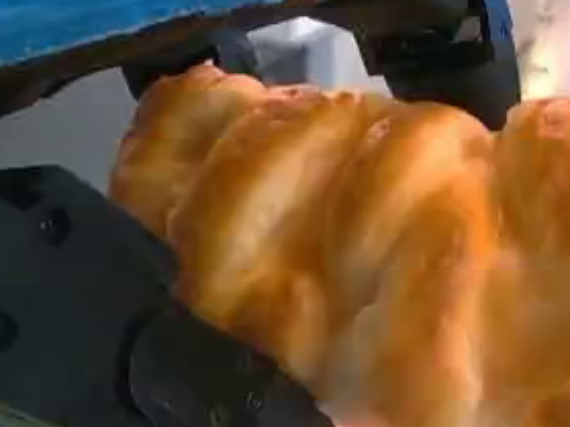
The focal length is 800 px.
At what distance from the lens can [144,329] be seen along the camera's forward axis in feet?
0.34

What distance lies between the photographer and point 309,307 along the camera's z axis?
0.417 feet

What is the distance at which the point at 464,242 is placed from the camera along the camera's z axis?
120 mm

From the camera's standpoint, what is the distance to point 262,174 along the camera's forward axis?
0.13 meters

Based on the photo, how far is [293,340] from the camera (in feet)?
0.41

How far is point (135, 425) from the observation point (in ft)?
0.34

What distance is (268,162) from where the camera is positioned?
12.9cm

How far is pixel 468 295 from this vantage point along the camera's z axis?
12.0cm
